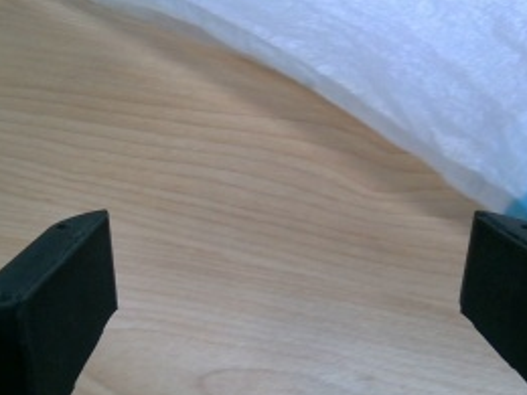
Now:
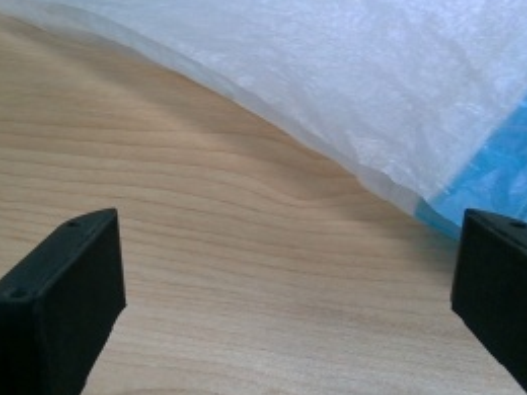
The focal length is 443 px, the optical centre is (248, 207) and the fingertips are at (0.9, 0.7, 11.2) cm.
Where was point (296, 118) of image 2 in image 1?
[380, 111]
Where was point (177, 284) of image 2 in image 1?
[259, 267]
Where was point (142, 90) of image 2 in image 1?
[206, 71]
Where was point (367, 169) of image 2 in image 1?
[455, 166]
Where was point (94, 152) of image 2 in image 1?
[161, 130]
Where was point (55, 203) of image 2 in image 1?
[125, 178]
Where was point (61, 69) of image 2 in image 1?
[119, 44]
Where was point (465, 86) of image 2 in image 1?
out of view
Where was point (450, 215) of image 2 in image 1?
out of view
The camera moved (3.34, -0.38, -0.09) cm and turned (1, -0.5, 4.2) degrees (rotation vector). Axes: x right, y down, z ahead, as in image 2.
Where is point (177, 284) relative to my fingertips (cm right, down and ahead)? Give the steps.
In image 1: (259, 267)
Lens distortion: small
With the camera's turn undone = (259, 267) rotated by (-1, 0.5, -4.2) degrees = (268, 274)
Parallax in x = 268 - 177 = 91 px
Pixels from centre = 268 - 248 = 20 px
Depth = (focal length * move right - pixels from centre * move ahead) / parallax = (443 * 3.34 - 20 * (-0.09)) / 91 = (1479.62 - (-1.8)) / 91 = 1481.42 / 91 = 16.3 cm
Right of the camera = (x - centre x) * depth / focal length = (177 - 248) * 16.3 / 443 = -2.6 cm
Down from the camera = (y - centre y) * depth / focal length = (284 - 207) * 16.3 / 443 = 2.8 cm
Offset = (right, down, depth) - fingertips = (-2.6, 2.8, 16.3) - (0.9, 0.7, 11.2) = (-3.5, 2.1, 5.1) cm
Between the fingers? no
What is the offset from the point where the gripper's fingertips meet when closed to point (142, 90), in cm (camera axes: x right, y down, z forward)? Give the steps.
In image 1: (206, 71)
Lens distortion: small
With the camera's turn undone = (206, 71) rotated by (-1, 0.5, -4.2) degrees = (201, 83)
Parallax in x = 201 - 142 = 59 px
Pixels from centre = 201 - 248 = -47 px
Depth = (focal length * move right - pixels from centre * move ahead) / parallax = (443 * 3.34 - (-47) * (-0.09)) / 59 = (1479.62 - 4.23) / 59 = 1475.39 / 59 = 25.0 cm
Right of the camera = (x - centre x) * depth / focal length = (142 - 248) * 25.0 / 443 = -6.0 cm
Down from the camera = (y - centre y) * depth / focal length = (90 - 207) * 25.0 / 443 = -6.6 cm
Offset = (right, down, depth) - fingertips = (-6.0, -6.6, 25.0) - (0.9, 0.7, 11.2) = (-6.9, -7.3, 13.8) cm
Between the fingers? no
